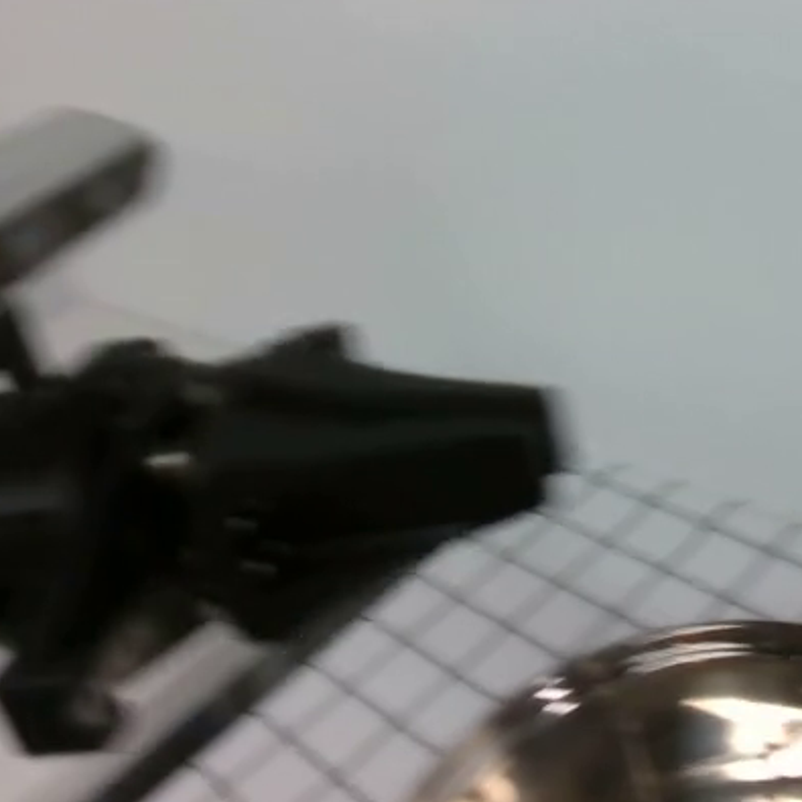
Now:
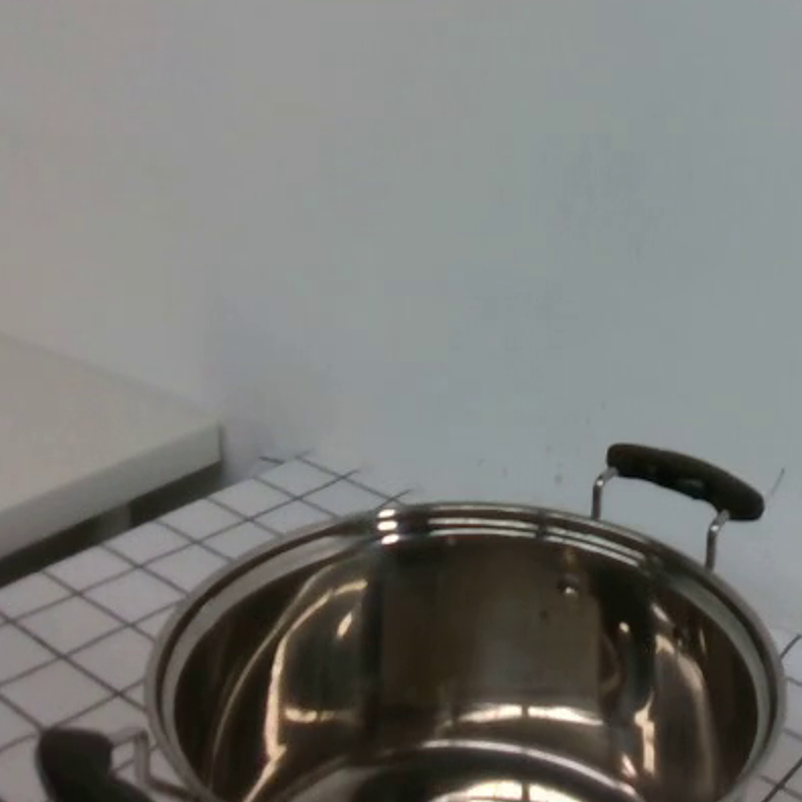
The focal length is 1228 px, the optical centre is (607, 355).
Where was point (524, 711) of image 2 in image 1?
out of view
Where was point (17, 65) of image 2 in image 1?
[224, 118]
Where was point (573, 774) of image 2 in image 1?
out of view
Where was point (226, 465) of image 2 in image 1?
hidden
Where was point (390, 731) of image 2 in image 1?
out of view
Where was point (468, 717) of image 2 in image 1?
out of view
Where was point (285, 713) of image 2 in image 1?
out of view
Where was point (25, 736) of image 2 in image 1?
out of view
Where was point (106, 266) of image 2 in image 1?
[363, 299]
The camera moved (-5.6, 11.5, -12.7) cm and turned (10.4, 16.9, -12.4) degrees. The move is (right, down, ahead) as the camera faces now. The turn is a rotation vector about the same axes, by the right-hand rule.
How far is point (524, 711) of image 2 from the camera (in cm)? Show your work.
Same point in image 1: out of view, so can't triangulate
Estimated depth ≈ 54.2 cm
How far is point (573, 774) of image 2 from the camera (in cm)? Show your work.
Same point in image 1: out of view, so can't triangulate
Estimated depth ≈ 53.7 cm
